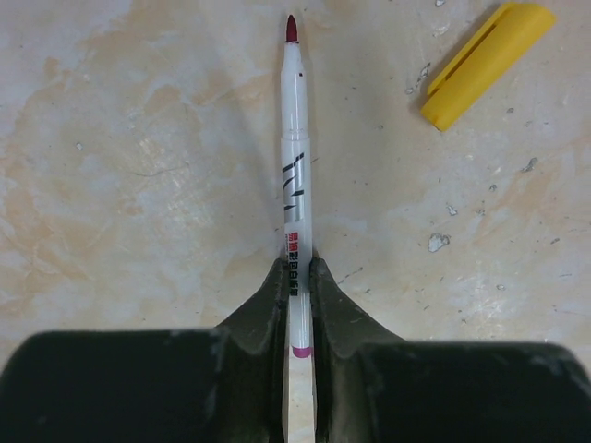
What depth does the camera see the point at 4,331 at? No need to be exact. 17 centimeters
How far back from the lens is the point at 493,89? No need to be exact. 12 centimeters
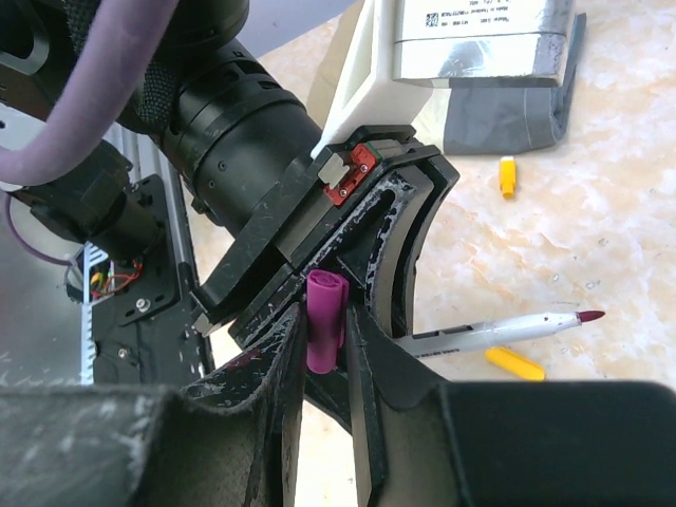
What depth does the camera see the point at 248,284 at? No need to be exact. 15 centimeters
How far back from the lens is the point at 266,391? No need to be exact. 7 centimeters
